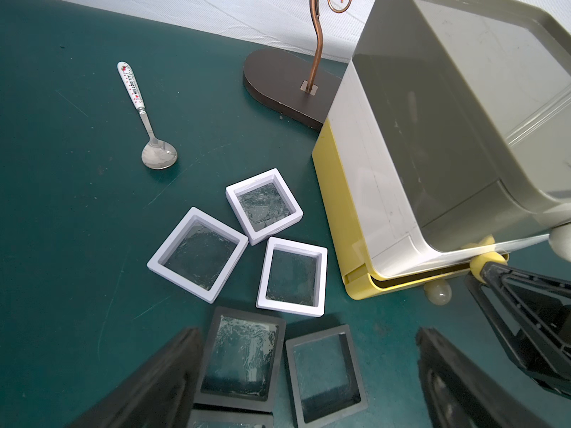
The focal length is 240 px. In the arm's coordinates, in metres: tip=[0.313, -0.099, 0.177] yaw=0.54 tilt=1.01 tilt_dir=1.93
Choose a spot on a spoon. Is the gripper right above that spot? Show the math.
Spoon: pixel (148, 122)
Going straight down, the gripper lands at: (265, 348)
Offset right in the picture ≈ -0.164 m
Offset up in the picture ≈ 0.226 m
Picture right, in the arm's axes = (cos(yaw), sin(yaw)) = (cos(0.54), sin(0.54)) = (0.858, 0.514)
Picture up, in the arm's axes = (-sin(yaw), cos(yaw)) = (-0.514, 0.858)
Move = offset right * picture right + offset up * picture up = -0.164 * (0.858, 0.514) + 0.226 * (-0.514, 0.858) = (-0.257, 0.110) m
Target = tip + move = (0.313, -0.099) + (-0.257, 0.110) = (0.056, 0.011) m
Distance to move = sqrt((-0.257)^2 + 0.110^2) = 0.280 m
Lined up (within 0.02 m)? 0.280 >= 0.02, so no
